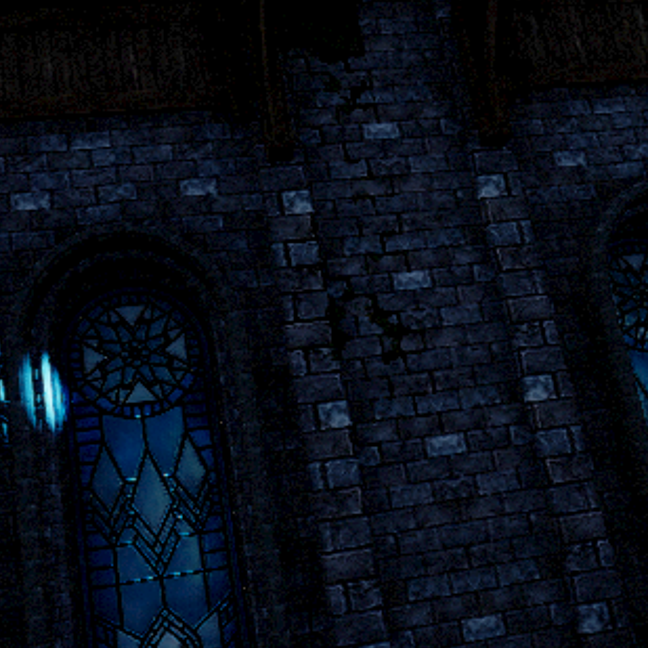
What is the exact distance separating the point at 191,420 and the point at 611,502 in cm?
368

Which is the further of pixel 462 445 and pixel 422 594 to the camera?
pixel 462 445

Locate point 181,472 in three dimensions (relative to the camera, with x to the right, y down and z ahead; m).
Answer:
(-1.23, 1.29, 5.60)

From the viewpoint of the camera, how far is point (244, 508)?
5139 millimetres

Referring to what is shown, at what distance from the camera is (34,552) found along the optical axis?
4.59m

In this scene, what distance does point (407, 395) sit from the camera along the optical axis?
18.9ft

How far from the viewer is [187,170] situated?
6145 millimetres

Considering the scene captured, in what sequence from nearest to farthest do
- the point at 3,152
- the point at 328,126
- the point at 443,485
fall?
the point at 443,485, the point at 3,152, the point at 328,126

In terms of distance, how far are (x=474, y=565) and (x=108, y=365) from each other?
11.7 ft

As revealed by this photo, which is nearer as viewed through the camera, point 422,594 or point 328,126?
point 422,594

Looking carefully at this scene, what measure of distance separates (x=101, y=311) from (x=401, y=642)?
3.81 metres

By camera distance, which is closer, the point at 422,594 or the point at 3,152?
the point at 422,594

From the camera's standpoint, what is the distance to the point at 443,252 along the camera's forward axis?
6293mm

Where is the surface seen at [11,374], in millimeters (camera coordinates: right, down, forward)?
(-2391, 392, 4988)

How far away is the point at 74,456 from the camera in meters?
5.49

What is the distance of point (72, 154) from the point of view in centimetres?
601

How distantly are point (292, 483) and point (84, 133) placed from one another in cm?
358

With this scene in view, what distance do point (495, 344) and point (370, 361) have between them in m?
1.16

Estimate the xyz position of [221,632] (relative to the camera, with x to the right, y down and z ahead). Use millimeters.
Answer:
(-850, 2539, 5198)

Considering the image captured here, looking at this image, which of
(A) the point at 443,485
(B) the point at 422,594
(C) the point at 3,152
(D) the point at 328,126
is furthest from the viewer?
(D) the point at 328,126

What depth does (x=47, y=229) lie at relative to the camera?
5731 millimetres

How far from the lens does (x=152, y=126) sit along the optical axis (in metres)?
6.23

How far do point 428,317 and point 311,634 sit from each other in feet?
9.40
